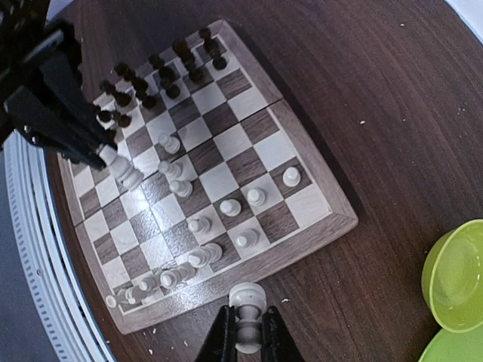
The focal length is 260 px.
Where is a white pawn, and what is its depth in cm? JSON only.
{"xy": [204, 256], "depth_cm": 19.0}
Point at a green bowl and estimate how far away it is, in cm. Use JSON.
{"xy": [451, 279], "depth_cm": 20.2}
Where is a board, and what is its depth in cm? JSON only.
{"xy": [240, 133], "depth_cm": 24.9}
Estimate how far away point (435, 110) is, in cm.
24.4
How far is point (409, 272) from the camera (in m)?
0.223
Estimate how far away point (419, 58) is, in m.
0.257
